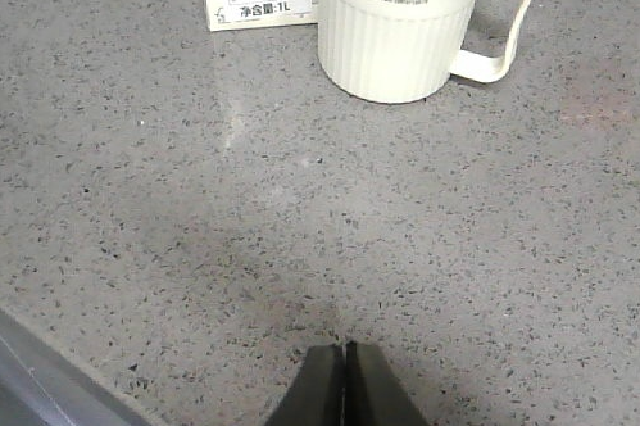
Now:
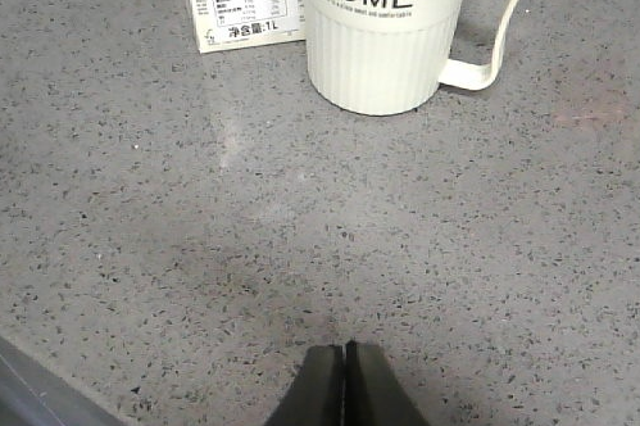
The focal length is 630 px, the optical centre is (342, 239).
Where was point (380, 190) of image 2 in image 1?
[386, 179]
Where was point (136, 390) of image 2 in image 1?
[134, 368]
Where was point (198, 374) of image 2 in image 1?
[196, 354]
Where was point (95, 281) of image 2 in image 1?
[96, 256]
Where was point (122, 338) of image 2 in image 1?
[121, 314]
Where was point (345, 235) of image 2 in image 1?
[349, 222]
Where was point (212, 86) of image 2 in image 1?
[220, 65]
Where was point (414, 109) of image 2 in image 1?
[424, 99]
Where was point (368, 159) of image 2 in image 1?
[375, 147]
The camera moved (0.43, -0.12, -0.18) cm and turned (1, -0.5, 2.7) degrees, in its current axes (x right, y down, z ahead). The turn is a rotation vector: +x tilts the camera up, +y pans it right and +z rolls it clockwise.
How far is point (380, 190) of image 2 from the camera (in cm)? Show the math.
Match in image 1: (386, 179)
Lens distortion: small
Without the rotation = (386, 179) rotated by (-1, 0.5, -2.7) degrees = (389, 188)
Disparity in x = 389 − 380 = 9 px, too small to triangulate
Depth by eye ≈ 30.6 cm
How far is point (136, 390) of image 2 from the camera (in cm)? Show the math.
Match in image 1: (134, 368)
Lens distortion: small
Without the rotation = (134, 368) rotated by (-1, 0.5, -2.7) degrees = (146, 389)
Disparity in x = 146 − 136 = 10 px
Pixels from centre = 146 − 342 = -196 px
Depth = (focal length × move right − pixels from centre × move ahead) ÷ disparity = (630 × 0.43 − (-196) × (-0.18)) ÷ 10 = (270.9 − 35.28) ÷ 10 = 235.62 ÷ 10 = 23.6 cm
